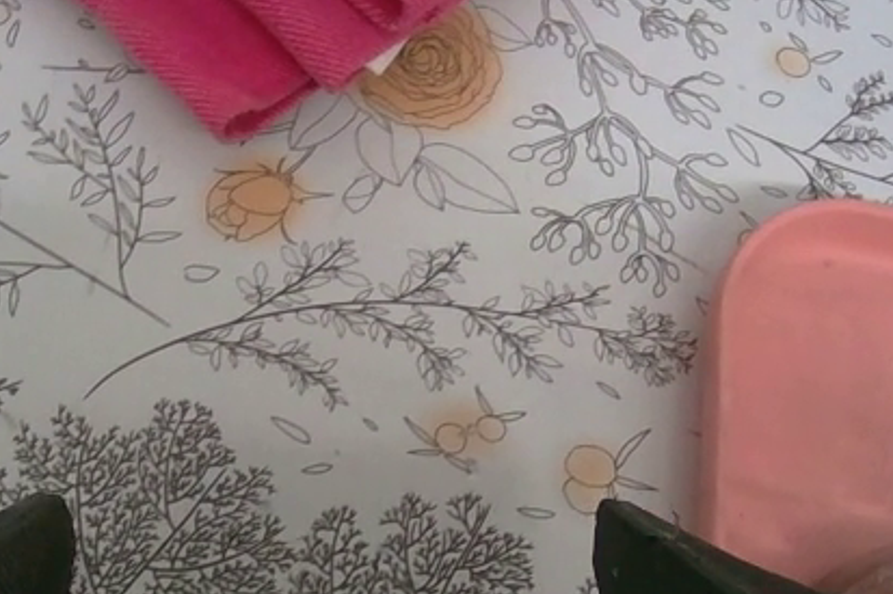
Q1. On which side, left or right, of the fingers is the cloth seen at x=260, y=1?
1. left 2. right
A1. 1

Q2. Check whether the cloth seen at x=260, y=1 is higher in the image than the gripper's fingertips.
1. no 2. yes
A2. 2

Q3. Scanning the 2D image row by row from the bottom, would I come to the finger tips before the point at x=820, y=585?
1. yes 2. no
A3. 2

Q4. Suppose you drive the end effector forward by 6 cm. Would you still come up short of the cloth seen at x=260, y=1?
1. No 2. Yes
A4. 2

